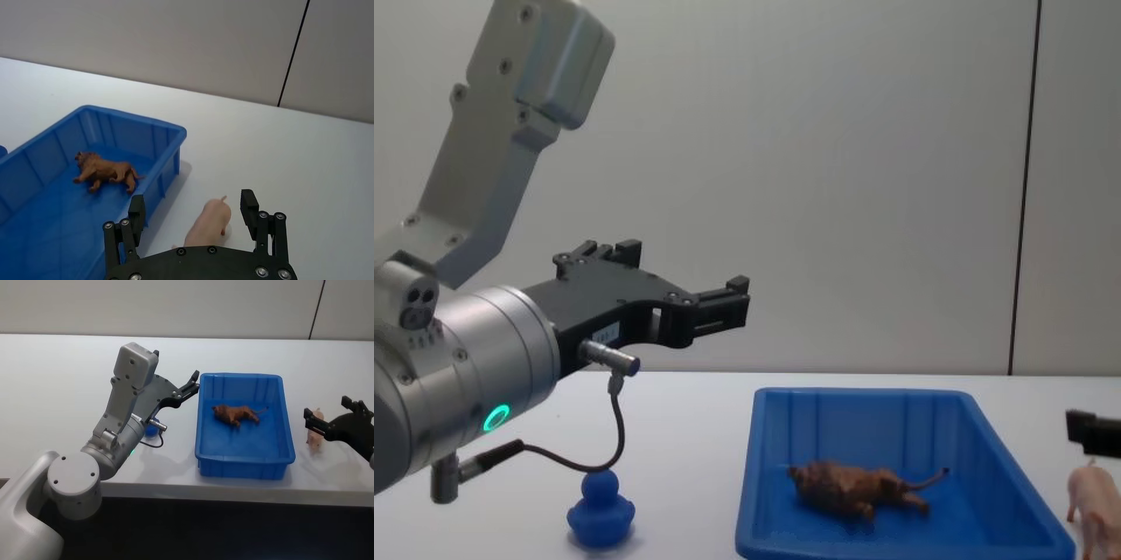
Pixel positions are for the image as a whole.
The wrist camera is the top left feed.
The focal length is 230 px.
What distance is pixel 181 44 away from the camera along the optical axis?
1.675ft

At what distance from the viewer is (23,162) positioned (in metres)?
0.28

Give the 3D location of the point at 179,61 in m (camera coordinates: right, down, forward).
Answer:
(-0.015, -0.185, 0.536)

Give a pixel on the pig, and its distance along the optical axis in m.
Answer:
[210,224], 0.228 m

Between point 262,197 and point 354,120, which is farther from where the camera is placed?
point 354,120

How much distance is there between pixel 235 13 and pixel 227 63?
0.320 ft

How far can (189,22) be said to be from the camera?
47.9 centimetres

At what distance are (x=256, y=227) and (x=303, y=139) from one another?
32.7cm

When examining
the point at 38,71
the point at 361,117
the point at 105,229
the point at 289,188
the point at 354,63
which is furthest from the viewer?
the point at 38,71

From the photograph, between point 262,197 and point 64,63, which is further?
point 64,63

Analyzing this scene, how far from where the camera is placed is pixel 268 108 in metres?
0.50

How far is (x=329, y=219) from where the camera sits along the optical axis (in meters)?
0.29

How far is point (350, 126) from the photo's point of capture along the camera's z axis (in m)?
0.45

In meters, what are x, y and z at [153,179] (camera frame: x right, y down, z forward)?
(-0.034, 0.042, 0.246)

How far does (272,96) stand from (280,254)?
43.6cm

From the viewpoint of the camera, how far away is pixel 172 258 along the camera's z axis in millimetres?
109

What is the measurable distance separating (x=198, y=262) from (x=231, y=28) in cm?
45.9

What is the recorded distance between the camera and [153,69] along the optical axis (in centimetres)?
57.2
